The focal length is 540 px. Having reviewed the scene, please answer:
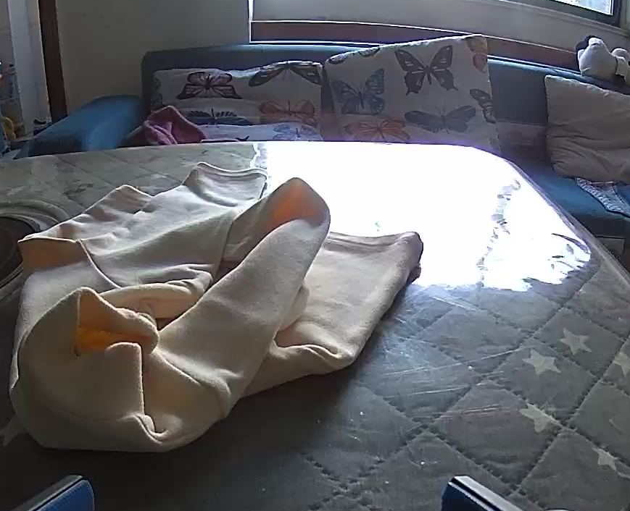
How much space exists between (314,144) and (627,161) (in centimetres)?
164.4

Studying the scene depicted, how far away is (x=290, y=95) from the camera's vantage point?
183.2cm

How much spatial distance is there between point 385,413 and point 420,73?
1.774m

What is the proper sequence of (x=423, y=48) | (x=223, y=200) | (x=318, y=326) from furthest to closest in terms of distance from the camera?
(x=423, y=48), (x=223, y=200), (x=318, y=326)

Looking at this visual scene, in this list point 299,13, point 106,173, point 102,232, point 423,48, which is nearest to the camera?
point 102,232

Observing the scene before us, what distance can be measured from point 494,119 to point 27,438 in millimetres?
1938

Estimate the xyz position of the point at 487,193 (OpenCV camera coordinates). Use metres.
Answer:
(0.182, -0.070, 0.550)

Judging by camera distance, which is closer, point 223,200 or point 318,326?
point 318,326

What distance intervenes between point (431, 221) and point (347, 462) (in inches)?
11.43

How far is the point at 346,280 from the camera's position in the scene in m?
0.359

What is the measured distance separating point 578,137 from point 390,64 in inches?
30.67

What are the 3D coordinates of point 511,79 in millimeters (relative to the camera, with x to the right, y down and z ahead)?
(763, -706, 1932)

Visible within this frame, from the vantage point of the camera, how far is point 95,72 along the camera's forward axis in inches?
75.02

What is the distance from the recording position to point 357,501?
7.80 inches

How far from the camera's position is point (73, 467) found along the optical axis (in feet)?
0.673

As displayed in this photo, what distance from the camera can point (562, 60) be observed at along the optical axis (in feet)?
7.422

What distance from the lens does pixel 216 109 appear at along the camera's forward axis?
5.838 ft

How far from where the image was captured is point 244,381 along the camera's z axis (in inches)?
9.13

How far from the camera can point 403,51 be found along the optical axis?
181.3 cm

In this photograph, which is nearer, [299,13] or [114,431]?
[114,431]

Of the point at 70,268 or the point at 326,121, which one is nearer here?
the point at 70,268

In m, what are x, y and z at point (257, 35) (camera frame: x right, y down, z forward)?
(-0.228, -0.954, 2.172)

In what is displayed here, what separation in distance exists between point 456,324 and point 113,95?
1806 mm
